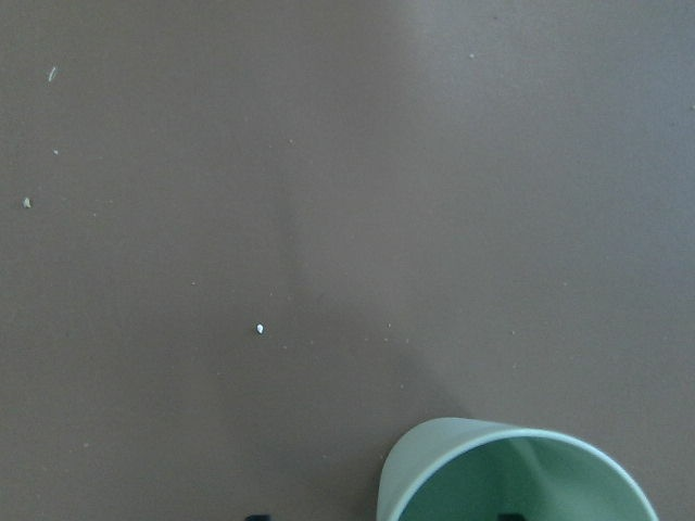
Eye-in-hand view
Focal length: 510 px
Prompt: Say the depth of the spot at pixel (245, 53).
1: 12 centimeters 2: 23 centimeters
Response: 2

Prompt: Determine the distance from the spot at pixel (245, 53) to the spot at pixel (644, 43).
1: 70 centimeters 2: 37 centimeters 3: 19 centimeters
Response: 3

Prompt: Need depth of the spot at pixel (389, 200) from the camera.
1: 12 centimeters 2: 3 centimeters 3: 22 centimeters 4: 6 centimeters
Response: 3

